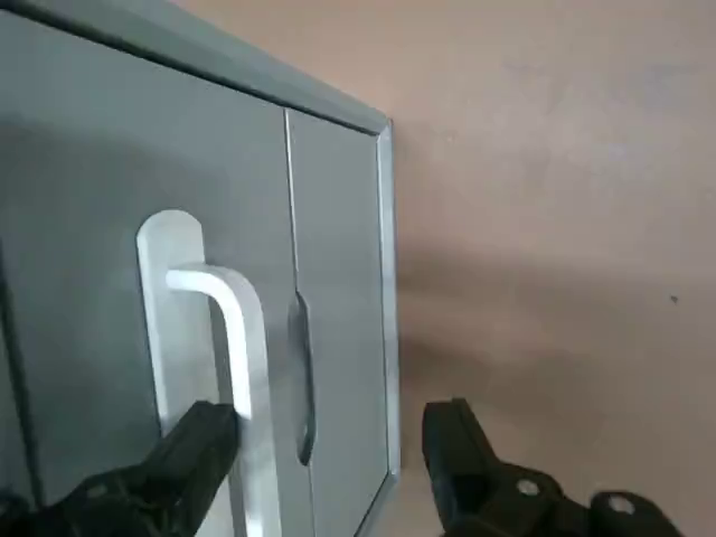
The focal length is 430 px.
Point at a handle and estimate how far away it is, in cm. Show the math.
Pixel: (170, 239)
Edge pixels: (155, 382), (266, 367)
Size in pixels = sqrt((266 - 155)**2 + (382 - 367)**2) = 112 px
Real size ~ 3.8 cm
Distance = focal length * real size / size in pixels = 430 * 3.8 / 112 = 14.6 cm
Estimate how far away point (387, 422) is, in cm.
40.6
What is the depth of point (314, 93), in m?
0.24
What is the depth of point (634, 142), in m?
0.31
